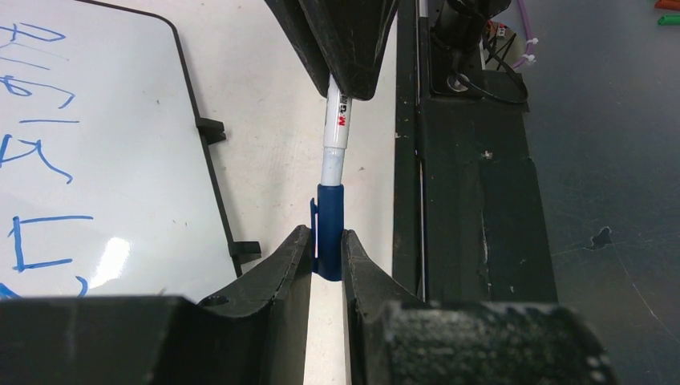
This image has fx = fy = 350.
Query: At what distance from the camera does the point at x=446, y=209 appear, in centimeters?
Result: 37.8 centimeters.
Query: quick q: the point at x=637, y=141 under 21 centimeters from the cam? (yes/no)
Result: No
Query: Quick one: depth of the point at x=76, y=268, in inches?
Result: The point at x=76, y=268 sits about 9.9 inches away.
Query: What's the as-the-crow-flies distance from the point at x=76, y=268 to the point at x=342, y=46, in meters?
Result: 0.256 meters
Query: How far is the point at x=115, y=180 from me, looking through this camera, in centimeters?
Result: It's roughly 30.0 centimeters from the lens.
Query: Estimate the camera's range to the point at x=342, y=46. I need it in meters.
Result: Somewhere near 0.122 meters.
